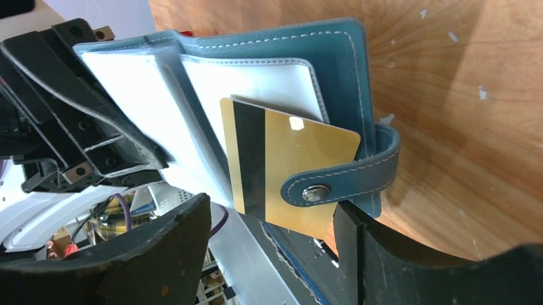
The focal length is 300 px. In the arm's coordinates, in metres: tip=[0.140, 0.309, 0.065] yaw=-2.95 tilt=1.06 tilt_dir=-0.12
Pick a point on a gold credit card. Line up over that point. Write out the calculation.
Gold credit card: pixel (281, 144)
Where the gripper would land: (271, 200)
Offset right in the picture ≈ 0.015 m
Offset up in the picture ≈ 0.040 m
Picture right, in the arm's axes = (cos(yaw), sin(yaw)) = (cos(-2.95), sin(-2.95)) = (-0.982, -0.190)
Picture up, in the arm's axes = (-sin(yaw), cos(yaw)) = (0.190, -0.982)
Move = offset right · picture right + offset up · picture up = 0.015 · (-0.982, -0.190) + 0.040 · (0.190, -0.982) = (-0.007, -0.042) m
Target = tip + move = (0.140, 0.309) + (-0.007, -0.042) = (0.133, 0.267) m
Distance to move = √((-0.007)² + (-0.042)²) = 0.043 m
Already lined up (within 0.02 m)? 0.043 ≥ 0.02, so no
